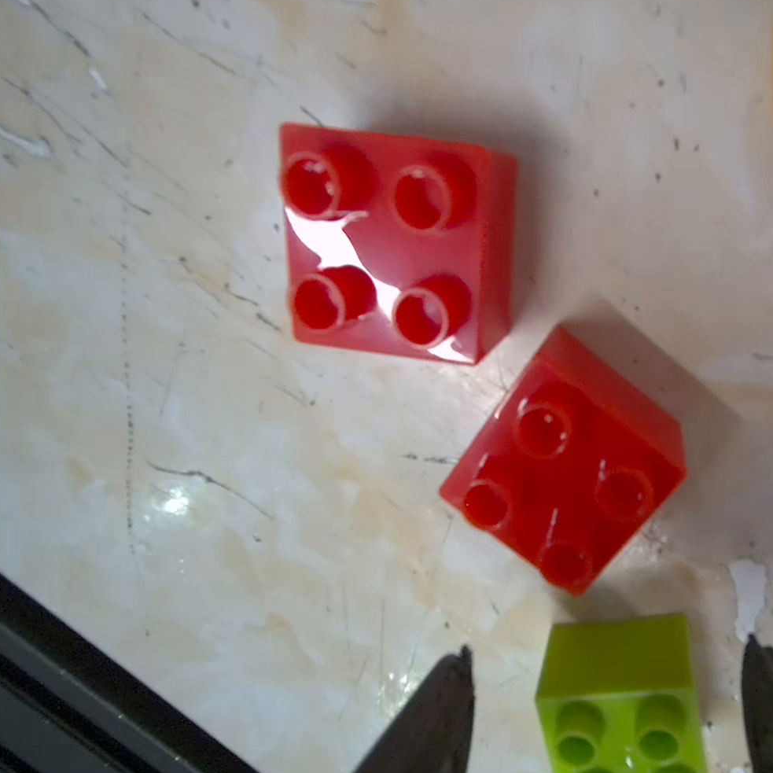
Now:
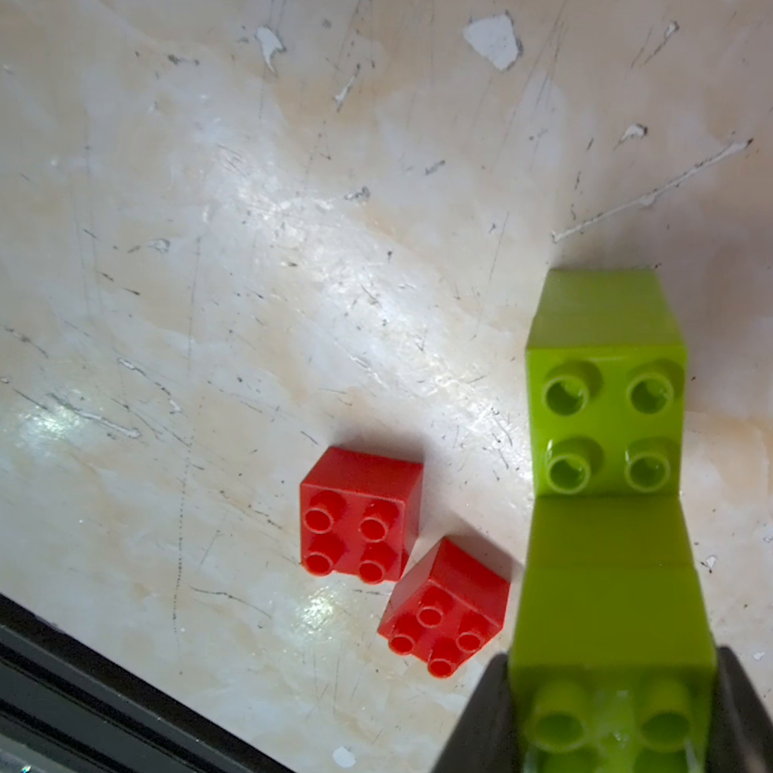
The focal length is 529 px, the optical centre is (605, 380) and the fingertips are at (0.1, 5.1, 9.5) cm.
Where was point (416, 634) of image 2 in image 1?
[516, 481]
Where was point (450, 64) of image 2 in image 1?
out of view
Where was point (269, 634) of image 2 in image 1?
[272, 554]
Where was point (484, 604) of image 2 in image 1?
[645, 424]
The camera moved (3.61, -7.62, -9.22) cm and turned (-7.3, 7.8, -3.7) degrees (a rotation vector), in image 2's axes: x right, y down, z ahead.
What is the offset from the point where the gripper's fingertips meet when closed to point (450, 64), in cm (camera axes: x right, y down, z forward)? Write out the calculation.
In image 1: out of view, so can't triangulate
Estimated depth ≈ 13.2 cm
Right of the camera ≈ -3.9 cm
Down from the camera ≈ -7.3 cm
From the fingertips = (right, down, depth) - fingertips = (-3.9, -7.3, 13.2) - (0.1, 5.1, 9.5) = (-4.0, -12.4, 3.7) cm
Between the fingers? no
